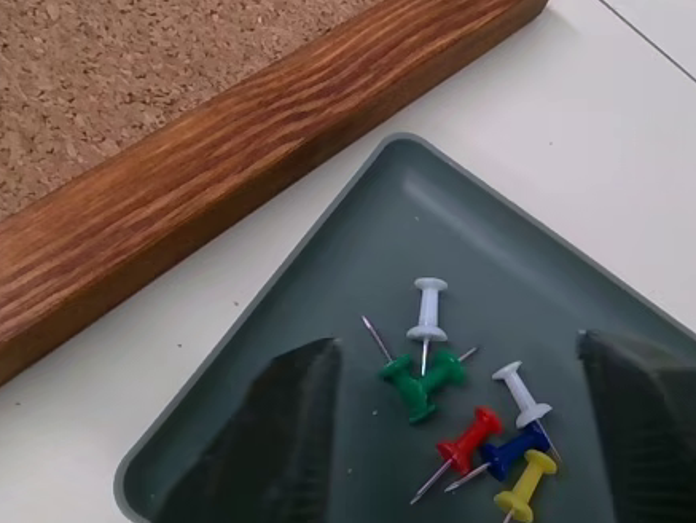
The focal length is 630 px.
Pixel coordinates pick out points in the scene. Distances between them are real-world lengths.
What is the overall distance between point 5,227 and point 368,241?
6.6 centimetres

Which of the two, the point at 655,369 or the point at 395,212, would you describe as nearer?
the point at 655,369

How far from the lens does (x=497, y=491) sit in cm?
11.9

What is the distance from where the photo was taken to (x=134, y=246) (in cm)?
11.4

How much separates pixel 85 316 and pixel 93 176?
25 mm

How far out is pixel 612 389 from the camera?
0.089m

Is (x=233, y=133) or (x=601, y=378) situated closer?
(x=601, y=378)

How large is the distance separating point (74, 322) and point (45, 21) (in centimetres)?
6.1

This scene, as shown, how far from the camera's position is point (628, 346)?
0.301ft

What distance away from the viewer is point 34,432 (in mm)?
109

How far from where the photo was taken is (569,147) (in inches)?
6.26

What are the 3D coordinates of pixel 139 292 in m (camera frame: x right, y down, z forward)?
(-0.039, 0.006, 0.122)

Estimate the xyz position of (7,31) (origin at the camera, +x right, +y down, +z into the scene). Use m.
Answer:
(-0.065, -0.044, 0.127)

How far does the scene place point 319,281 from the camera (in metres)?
0.128

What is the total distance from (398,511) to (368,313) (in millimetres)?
39

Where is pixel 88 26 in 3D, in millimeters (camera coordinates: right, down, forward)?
(-51, -47, 131)

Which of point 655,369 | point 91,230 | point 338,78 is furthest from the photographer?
point 338,78

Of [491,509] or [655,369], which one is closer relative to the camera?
[655,369]

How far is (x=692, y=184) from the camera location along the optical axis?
6.49 inches

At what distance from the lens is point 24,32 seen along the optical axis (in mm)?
127

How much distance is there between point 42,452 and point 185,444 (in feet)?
0.077

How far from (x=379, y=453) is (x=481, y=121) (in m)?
0.085

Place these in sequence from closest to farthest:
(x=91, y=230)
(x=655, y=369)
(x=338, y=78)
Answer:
(x=655, y=369) < (x=91, y=230) < (x=338, y=78)
